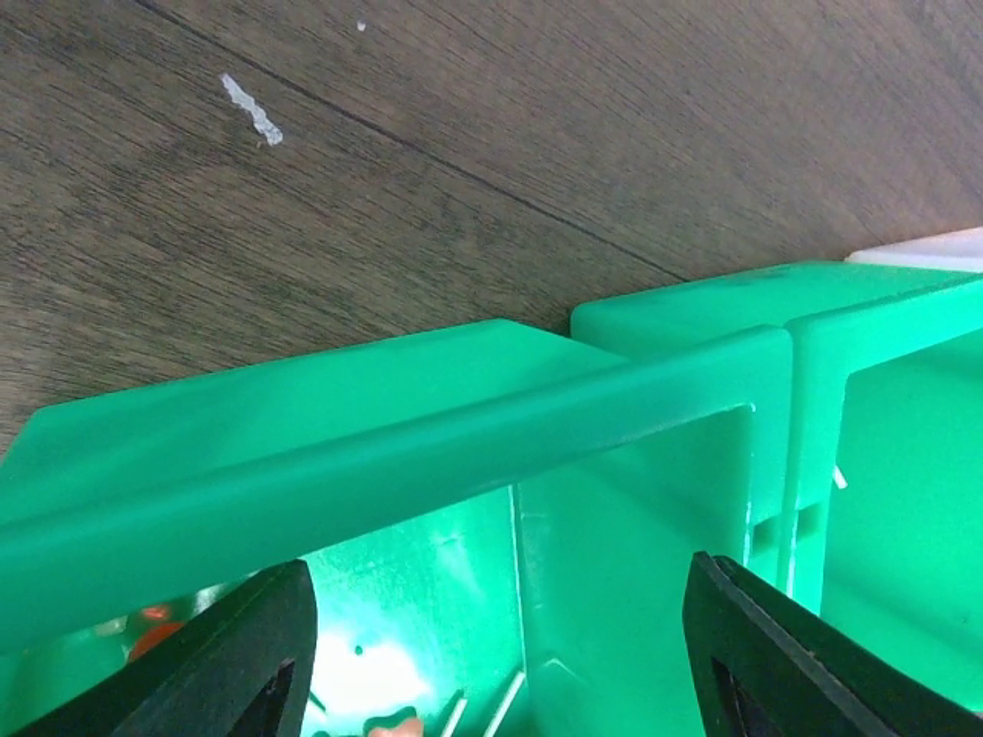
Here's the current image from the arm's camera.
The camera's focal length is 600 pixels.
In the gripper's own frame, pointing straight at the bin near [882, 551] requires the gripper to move down.
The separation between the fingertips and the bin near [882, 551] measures 172 mm.
